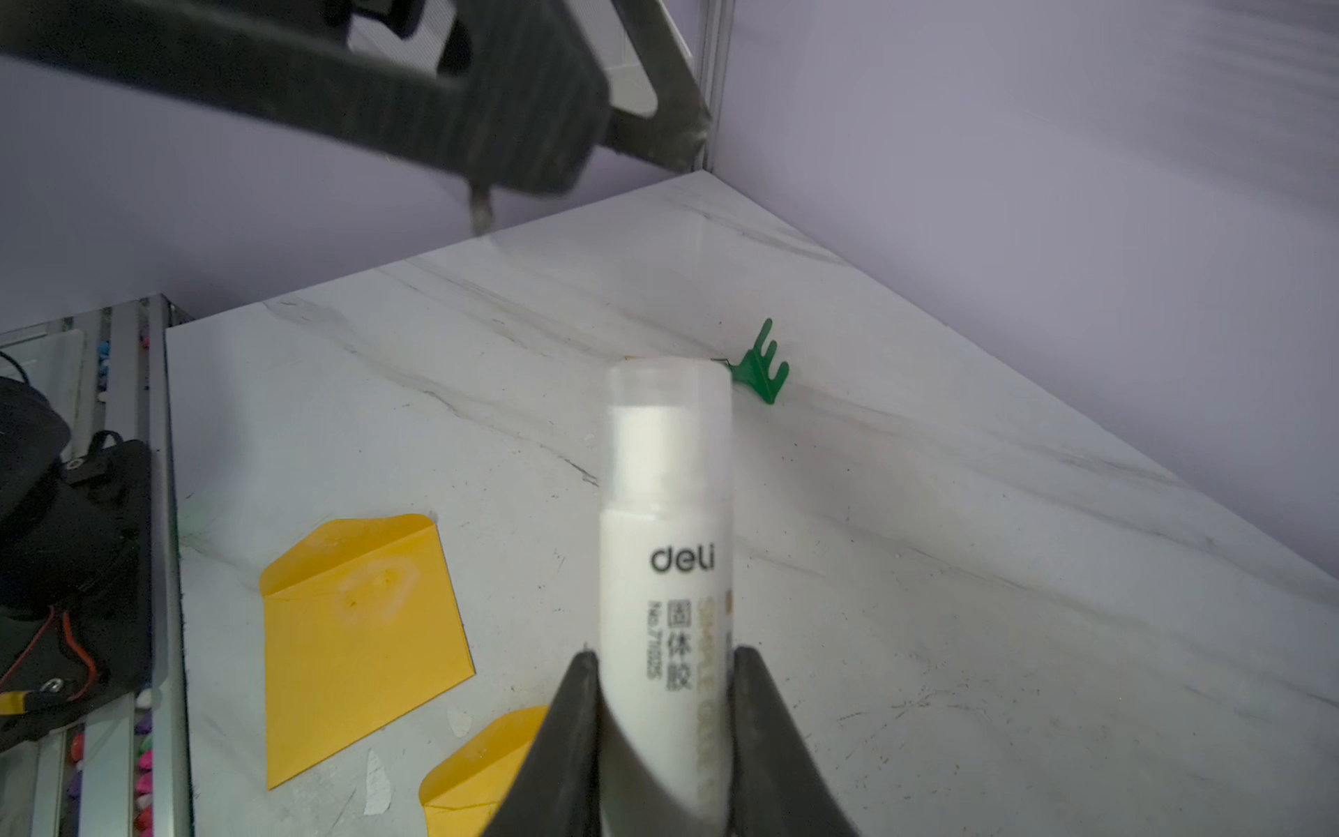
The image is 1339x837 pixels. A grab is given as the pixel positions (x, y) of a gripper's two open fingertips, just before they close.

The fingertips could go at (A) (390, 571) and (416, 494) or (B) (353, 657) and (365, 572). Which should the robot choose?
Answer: A

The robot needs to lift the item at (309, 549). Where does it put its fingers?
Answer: [[355, 583], [361, 513]]

